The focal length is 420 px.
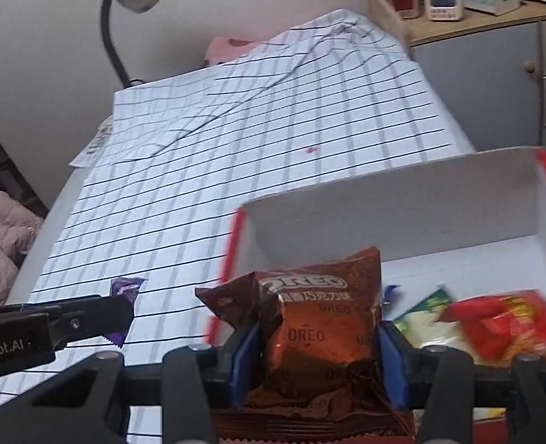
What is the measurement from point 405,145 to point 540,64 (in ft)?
1.632

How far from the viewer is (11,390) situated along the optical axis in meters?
0.495

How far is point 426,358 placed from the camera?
91mm

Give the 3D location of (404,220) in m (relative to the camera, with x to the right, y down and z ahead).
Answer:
(0.122, -0.002, 0.384)

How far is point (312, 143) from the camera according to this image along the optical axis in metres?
0.641

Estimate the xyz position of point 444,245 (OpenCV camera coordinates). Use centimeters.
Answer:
(16.9, 2.3, 39.6)

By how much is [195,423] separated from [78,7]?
1.252 meters

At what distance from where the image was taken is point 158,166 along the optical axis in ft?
2.562

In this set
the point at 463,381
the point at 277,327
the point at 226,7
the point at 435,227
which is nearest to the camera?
the point at 463,381

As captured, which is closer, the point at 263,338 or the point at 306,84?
the point at 263,338

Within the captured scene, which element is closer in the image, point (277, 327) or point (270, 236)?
point (277, 327)

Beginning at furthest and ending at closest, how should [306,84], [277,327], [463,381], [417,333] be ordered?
[306,84]
[417,333]
[277,327]
[463,381]

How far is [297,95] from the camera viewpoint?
2.556ft

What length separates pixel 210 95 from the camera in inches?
36.43

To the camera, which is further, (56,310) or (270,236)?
(270,236)

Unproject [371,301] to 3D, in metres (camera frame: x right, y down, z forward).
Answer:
(0.032, 0.026, 0.135)

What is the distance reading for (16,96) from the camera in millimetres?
1163

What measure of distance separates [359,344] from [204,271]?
0.418m

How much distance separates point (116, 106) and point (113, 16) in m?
0.290

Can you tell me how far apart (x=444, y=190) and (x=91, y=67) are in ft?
3.677

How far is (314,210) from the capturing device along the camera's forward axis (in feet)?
1.288

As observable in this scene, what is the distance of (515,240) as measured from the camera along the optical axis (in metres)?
0.373

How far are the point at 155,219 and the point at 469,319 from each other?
509mm
